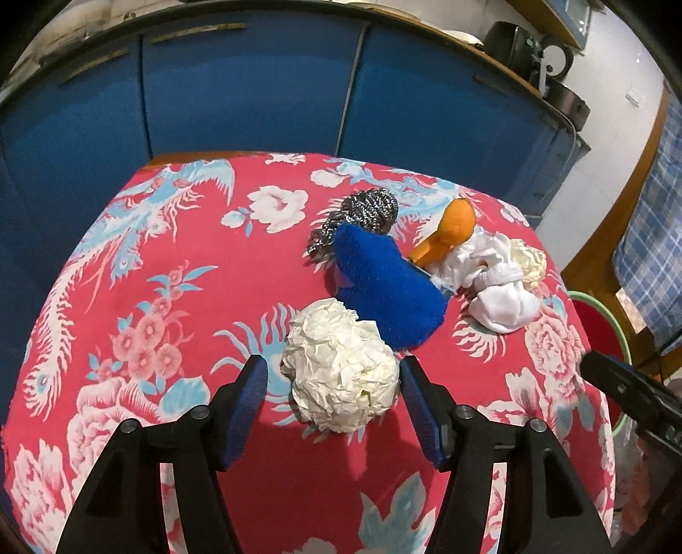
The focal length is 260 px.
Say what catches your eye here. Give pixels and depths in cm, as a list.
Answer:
- orange cloth [451,230]: 15.9 cm
- red flowered tablecloth [170,255]: 17.9 cm
- crumpled cream paper ball [341,370]: 10.2 cm
- blue cloth [383,281]: 14.7 cm
- white cloth [498,298]: 16.2 cm

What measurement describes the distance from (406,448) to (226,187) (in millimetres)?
275

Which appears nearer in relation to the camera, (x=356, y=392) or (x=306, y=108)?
(x=356, y=392)

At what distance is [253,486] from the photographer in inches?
4.02

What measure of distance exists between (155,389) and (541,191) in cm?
139.9

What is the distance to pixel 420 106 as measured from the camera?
1.493 feet

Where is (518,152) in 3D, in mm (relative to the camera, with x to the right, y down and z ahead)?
(625, -473, 640)

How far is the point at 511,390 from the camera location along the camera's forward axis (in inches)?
6.01

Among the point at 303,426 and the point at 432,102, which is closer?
the point at 303,426

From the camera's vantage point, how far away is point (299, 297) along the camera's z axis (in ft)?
0.575

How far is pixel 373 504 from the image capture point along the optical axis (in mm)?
104

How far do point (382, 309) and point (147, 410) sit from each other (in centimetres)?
15.2

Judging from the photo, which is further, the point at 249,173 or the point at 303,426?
the point at 249,173

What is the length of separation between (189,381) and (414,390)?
12.1 centimetres

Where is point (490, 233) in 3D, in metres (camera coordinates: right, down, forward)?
(0.186, -0.070, 0.270)

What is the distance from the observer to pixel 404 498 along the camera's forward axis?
0.350ft

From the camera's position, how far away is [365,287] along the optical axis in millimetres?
150

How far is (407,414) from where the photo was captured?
13.8 cm
